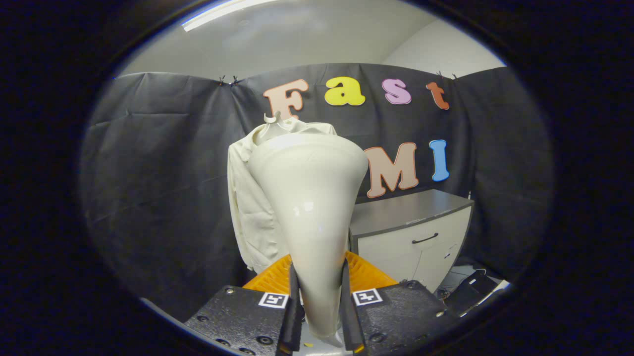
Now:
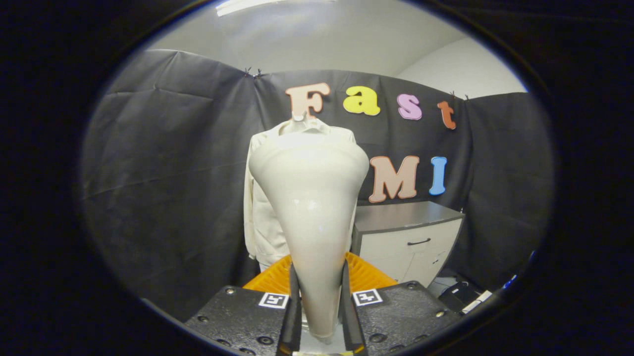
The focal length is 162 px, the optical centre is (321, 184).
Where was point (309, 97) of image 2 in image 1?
[288, 96]
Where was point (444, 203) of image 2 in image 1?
[449, 190]
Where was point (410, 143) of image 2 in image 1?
[403, 129]
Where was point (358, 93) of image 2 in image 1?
[339, 84]
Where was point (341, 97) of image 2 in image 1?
[321, 91]
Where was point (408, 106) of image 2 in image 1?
[395, 90]
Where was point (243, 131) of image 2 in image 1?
[224, 141]
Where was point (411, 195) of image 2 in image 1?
[413, 185]
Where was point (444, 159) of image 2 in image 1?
[442, 142]
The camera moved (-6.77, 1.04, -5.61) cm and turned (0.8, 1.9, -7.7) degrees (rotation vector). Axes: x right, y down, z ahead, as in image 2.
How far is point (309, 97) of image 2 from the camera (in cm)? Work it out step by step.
Match in image 1: (288, 96)
Lens distortion: too large to triangulate
Depth by eye ≈ 85.0 cm
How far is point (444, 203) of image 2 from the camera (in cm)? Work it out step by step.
Match in image 1: (449, 190)
Lens distortion: too large to triangulate
Depth by eye ≈ 93.7 cm
